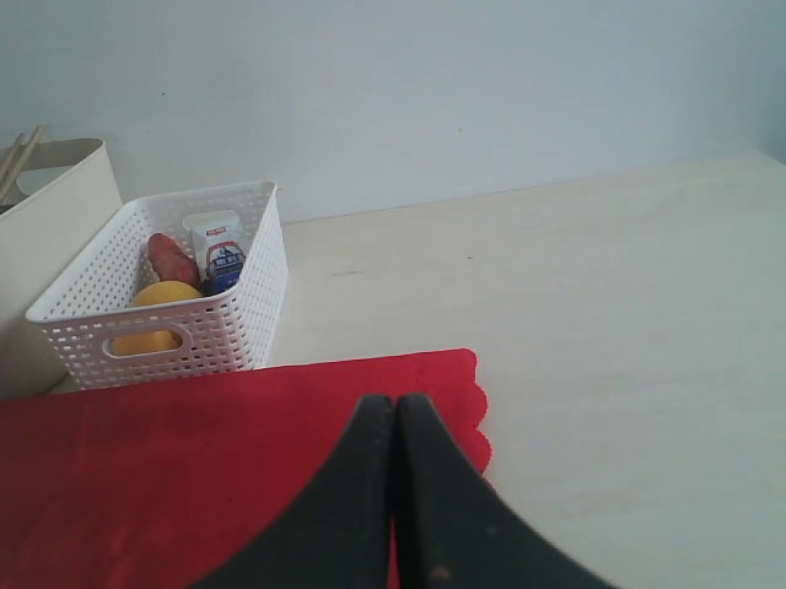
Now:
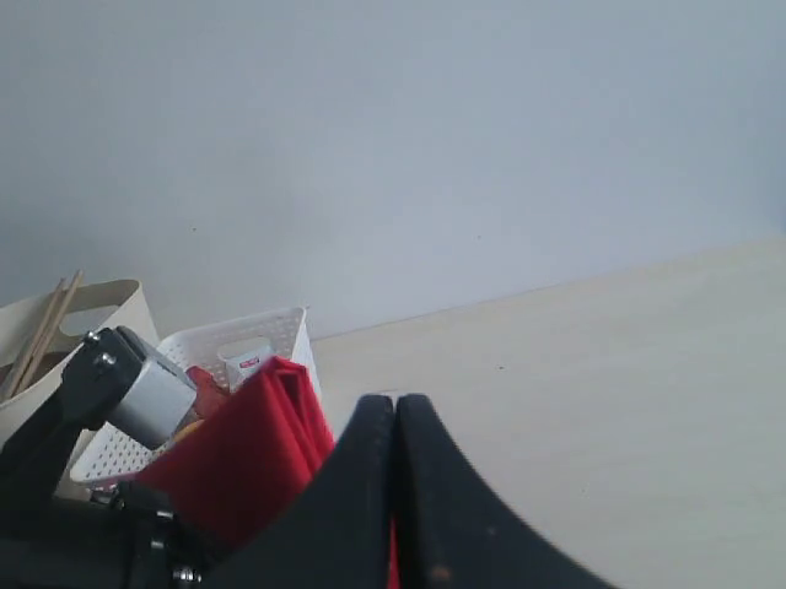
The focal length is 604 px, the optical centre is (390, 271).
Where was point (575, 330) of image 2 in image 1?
[545, 231]
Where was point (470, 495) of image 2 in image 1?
on the gripper
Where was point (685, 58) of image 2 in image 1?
out of view
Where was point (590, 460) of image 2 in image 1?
[546, 343]
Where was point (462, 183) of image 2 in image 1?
[449, 70]
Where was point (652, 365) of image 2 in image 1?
[617, 265]
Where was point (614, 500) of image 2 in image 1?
[565, 377]
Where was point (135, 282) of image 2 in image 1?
[99, 141]
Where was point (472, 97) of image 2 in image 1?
out of view
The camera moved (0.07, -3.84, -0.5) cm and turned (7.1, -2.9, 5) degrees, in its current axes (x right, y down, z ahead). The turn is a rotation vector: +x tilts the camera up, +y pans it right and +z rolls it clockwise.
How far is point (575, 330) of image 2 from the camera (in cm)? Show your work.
Match in image 1: (545, 231)
Lens distortion: small
Without the rotation = (545, 231) rotated by (-7.1, 2.9, -5) degrees = (577, 291)
Shift in y = 291 − 330 = -39 px
Pixels from centre = 291 − 271 = 20 px
Depth = (focal length × move down − pixels from centre × move ahead) ÷ shift = (604 × (-3.84) − 20 × (-0.5)) ÷ (-39) = (-2319.36 − (-10)) ÷ (-39) = -2309.36 ÷ (-39) = 59.2 cm
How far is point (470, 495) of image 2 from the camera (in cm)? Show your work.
Match in image 1: it moves with the camera, so can't triangulate
Depth by eye ≈ 8.1 cm
